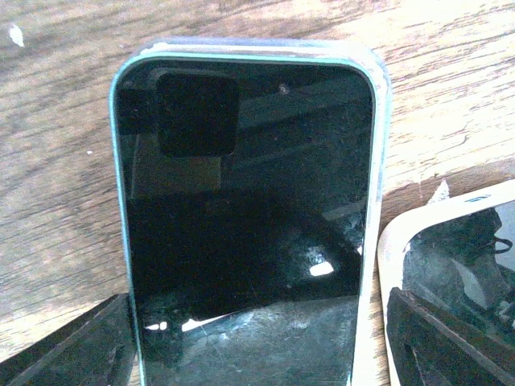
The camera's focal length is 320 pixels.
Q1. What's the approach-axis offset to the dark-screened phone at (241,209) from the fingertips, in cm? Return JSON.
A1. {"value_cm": 0.5}

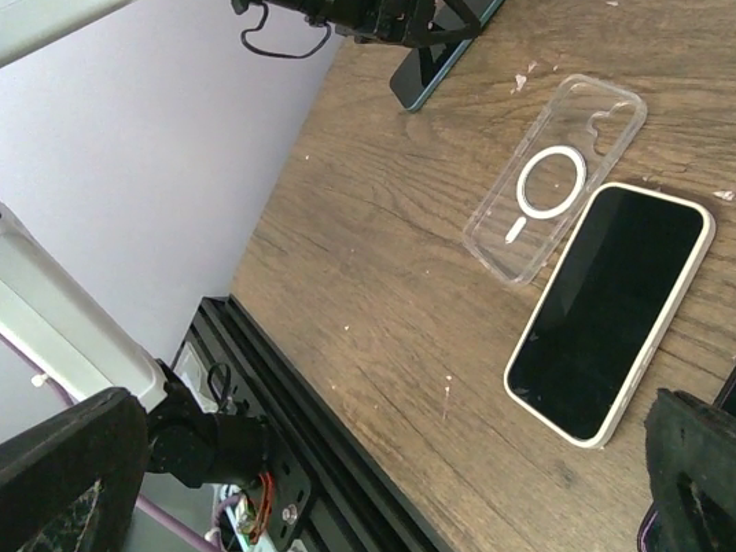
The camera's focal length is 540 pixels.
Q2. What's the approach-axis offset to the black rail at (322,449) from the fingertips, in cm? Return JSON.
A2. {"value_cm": 28.0}

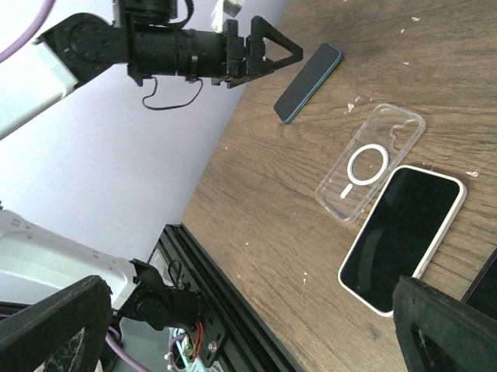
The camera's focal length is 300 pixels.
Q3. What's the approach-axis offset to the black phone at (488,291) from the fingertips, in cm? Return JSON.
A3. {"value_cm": 11.2}

